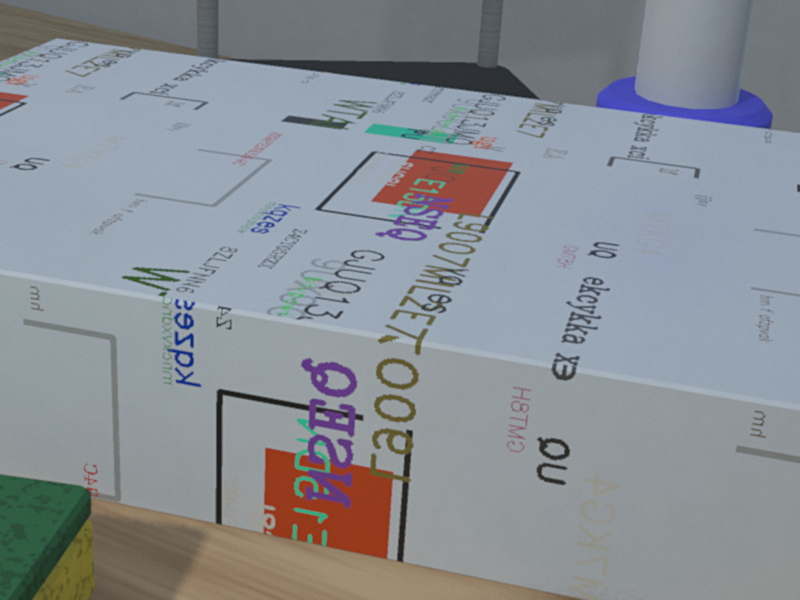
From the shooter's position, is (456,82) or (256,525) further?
(456,82)

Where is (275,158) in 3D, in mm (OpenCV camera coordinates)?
(-34, -38, 356)

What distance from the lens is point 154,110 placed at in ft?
1.282

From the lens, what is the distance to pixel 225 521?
28.5 centimetres

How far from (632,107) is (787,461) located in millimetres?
273

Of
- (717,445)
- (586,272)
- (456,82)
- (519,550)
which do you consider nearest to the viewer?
(717,445)

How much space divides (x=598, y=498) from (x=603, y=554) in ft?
0.042

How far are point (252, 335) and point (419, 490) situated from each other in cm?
4.7

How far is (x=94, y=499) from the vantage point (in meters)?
0.293

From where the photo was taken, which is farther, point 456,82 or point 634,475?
point 456,82

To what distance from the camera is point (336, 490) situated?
275mm

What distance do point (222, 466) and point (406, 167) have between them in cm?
11.1

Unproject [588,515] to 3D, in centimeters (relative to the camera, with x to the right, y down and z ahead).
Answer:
(3.8, 4.3, 26.2)

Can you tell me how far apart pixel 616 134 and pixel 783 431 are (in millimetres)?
171

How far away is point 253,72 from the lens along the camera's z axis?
0.439 m

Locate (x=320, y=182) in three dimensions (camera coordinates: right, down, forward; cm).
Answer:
(-2.1, -3.0, 34.0)

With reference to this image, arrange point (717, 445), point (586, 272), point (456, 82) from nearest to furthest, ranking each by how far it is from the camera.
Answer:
1. point (717, 445)
2. point (586, 272)
3. point (456, 82)

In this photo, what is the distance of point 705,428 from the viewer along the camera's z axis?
248 mm

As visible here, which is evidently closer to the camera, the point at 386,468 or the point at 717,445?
the point at 717,445

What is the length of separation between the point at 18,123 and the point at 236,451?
0.144 metres

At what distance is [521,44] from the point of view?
3127 mm

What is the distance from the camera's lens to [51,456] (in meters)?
0.291

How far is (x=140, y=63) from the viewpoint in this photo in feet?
1.445
